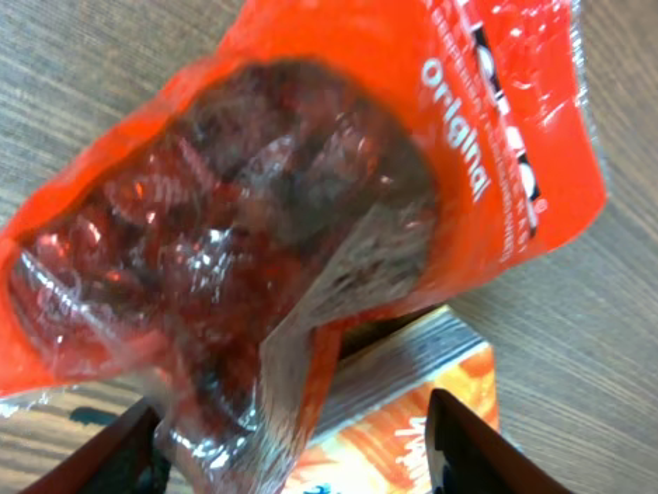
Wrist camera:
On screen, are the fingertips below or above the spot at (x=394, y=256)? below
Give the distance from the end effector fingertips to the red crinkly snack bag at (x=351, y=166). 2.1 in
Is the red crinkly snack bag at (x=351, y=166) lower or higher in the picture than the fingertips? higher
